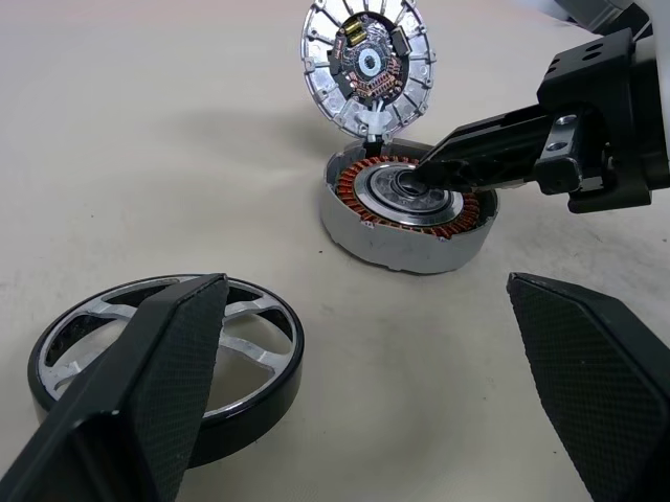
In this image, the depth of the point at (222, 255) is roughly 20 centimeters.
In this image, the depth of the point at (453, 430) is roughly 15 centimeters.
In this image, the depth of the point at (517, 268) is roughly 22 centimeters.
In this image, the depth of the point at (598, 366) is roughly 7 centimeters.
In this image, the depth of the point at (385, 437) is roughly 14 centimeters.
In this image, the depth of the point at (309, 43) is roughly 22 centimeters.
